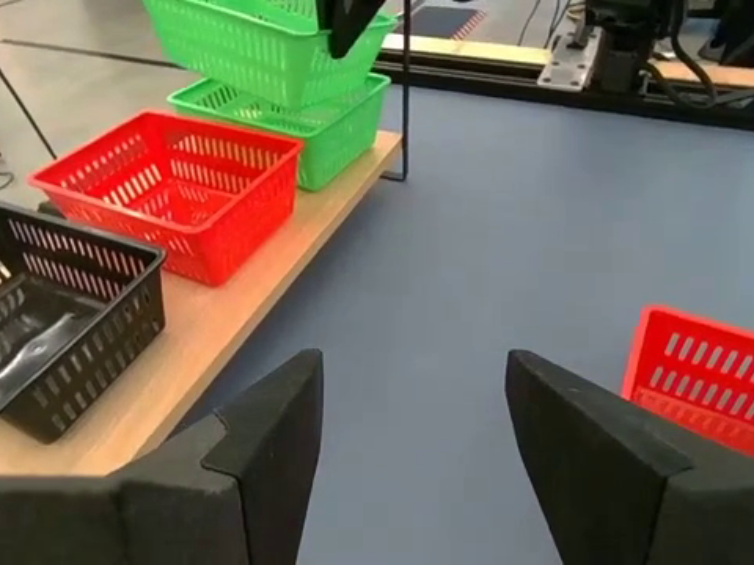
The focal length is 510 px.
the red basket at [167, 185] ahead of fingertips along the approach axis: 12.8 in
the red basket at [167, 185] side relative to gripper (left/right): left
axial distance tip to the black basket at [10, 314]: 7.9 in
